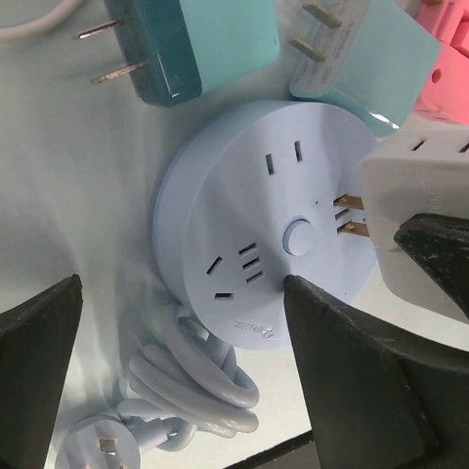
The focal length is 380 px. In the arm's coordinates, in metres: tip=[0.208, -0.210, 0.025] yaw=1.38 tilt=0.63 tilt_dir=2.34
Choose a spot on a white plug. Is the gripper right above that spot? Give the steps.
White plug: pixel (439, 173)
Where the gripper would land: (180, 282)
Gap right in the picture ≈ 0.053 m
Gap up in the picture ≈ 0.050 m
Picture right, in the arm's axes = (cos(yaw), sin(yaw)) = (cos(1.38), sin(1.38)) = (0.190, 0.982)
Picture up, in the arm's axes = (-sin(yaw), cos(yaw)) = (-0.982, 0.190)
Move = gap right * picture right + gap up * picture up = 0.053 * (0.190, 0.982) + 0.050 * (-0.982, 0.190) = (-0.039, 0.062) m
New position = tip + move = (0.208, -0.210) + (-0.039, 0.062) = (0.169, -0.148) m
Distance to move = sqrt((-0.039)^2 + 0.062^2) = 0.073 m
Lined up (within 0.02 m)? 0.073 >= 0.02, so no
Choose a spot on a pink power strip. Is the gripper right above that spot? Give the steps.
Pink power strip: pixel (458, 92)
Where the gripper would land: (180, 282)
Gap right in the picture ≈ 0.140 m
Gap up in the picture ≈ 0.069 m
Picture right, in the arm's axes = (cos(yaw), sin(yaw)) = (cos(1.38), sin(1.38)) = (0.190, 0.982)
Picture up, in the arm's axes = (-sin(yaw), cos(yaw)) = (-0.982, 0.190)
Move = gap right * picture right + gap up * picture up = 0.140 * (0.190, 0.982) + 0.069 * (-0.982, 0.190) = (-0.041, 0.151) m
New position = tip + move = (0.208, -0.210) + (-0.041, 0.151) = (0.167, -0.059) m
Distance to move = sqrt((-0.041)^2 + 0.151^2) = 0.156 m
Lined up (within 0.02 m)? 0.156 >= 0.02, so no
